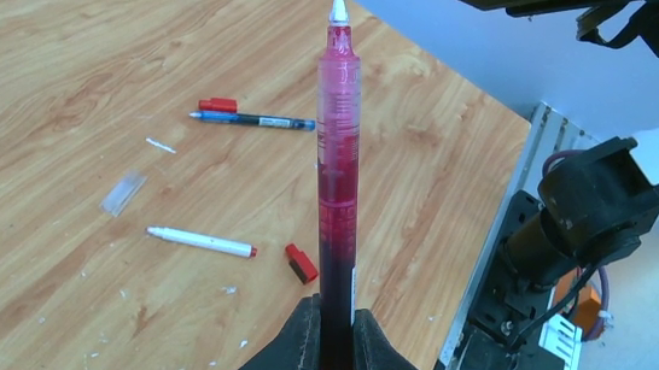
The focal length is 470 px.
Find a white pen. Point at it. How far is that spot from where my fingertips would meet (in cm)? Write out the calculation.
Where the fingertips would meet: at (338, 313), depth ≈ 14.9 cm
White pen: at (232, 247), depth ≈ 36.6 cm
Ahead = object depth - fingertip depth = 36.6 - 14.9 = 21.7 cm
Right of the fingertips ≈ -8.3 cm
Down from the fingertips ≈ -2.4 cm
Straight-line distance = √(ahead² + right² + down²) = √(21.7² + (-8.3)² + (-2.4)²) = 23.4 cm
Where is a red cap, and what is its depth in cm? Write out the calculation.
Location: (302, 265)
Edge pixels: (288, 246), (312, 280)
Size in pixels = √((312 - 288)² + (280 - 246)²) = 42 px
Physical size ≈ 3.4 cm
Distance = focal length × physical size / size in pixels = 470 × 3.4 / 42 = 38.0 cm
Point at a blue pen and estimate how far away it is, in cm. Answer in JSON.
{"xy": [205, 115], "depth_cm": 42.5}
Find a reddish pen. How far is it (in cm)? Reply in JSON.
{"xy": [337, 70], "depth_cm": 9.9}
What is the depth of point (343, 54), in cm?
9.8
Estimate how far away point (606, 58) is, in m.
0.605
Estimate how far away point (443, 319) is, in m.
0.415
